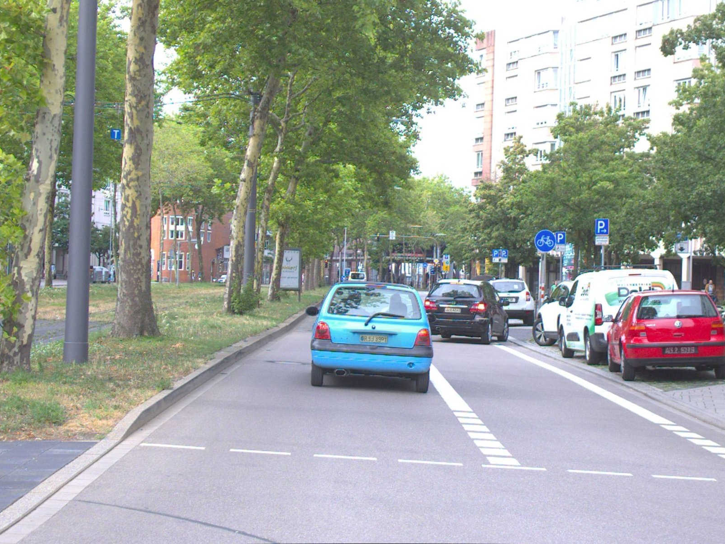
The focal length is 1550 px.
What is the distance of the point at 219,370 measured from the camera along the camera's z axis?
20417 mm

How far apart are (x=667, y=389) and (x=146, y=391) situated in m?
9.46

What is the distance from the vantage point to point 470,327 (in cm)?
3848

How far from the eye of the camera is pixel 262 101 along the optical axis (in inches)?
2167

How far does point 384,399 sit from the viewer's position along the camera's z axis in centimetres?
1914

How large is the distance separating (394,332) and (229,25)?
27518mm

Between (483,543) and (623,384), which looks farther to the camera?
(623,384)

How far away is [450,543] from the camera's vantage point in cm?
928

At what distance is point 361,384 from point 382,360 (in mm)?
2040

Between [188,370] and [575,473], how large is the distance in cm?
804

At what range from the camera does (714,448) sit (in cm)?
1581

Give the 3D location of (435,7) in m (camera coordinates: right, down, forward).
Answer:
(1.93, -7.00, 41.27)

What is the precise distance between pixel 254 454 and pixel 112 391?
3.77 meters

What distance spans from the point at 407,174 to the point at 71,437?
63632 millimetres

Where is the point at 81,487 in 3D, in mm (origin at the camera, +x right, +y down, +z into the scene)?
(-1898, 1445, 10513)

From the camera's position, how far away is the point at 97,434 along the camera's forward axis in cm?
1340

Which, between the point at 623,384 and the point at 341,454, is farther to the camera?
the point at 623,384

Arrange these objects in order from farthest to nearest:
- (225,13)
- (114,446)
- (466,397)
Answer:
(225,13)
(466,397)
(114,446)

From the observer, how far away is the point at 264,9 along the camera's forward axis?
4046 centimetres

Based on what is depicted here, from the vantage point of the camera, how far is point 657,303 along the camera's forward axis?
24.5 metres

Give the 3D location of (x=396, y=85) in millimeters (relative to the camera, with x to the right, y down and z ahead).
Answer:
(989, -5344, 44908)

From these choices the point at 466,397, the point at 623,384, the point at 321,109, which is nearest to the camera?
the point at 466,397

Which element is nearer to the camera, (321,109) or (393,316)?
(393,316)
